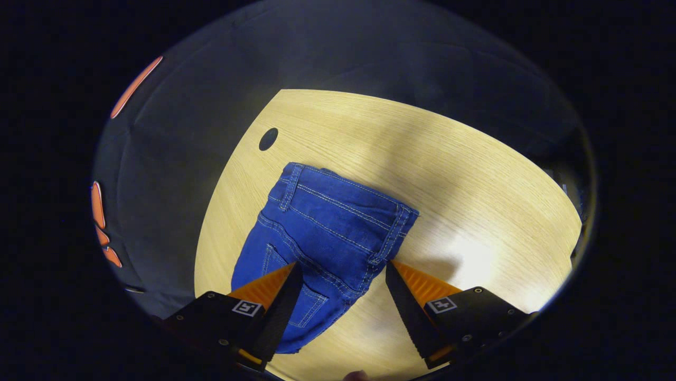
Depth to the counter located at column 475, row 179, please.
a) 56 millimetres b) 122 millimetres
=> b
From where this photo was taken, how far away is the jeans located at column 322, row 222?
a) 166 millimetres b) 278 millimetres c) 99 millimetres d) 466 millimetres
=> a
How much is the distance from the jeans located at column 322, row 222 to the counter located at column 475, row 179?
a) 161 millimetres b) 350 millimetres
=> a
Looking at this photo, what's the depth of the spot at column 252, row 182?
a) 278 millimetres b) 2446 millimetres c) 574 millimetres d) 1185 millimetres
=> a
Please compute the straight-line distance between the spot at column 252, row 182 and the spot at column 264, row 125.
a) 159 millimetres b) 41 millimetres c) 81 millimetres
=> a
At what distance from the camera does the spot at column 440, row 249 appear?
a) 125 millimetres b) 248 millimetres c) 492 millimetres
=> a
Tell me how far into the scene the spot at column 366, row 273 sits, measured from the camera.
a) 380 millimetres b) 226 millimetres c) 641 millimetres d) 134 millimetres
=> d
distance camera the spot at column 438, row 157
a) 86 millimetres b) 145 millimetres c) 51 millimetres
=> b
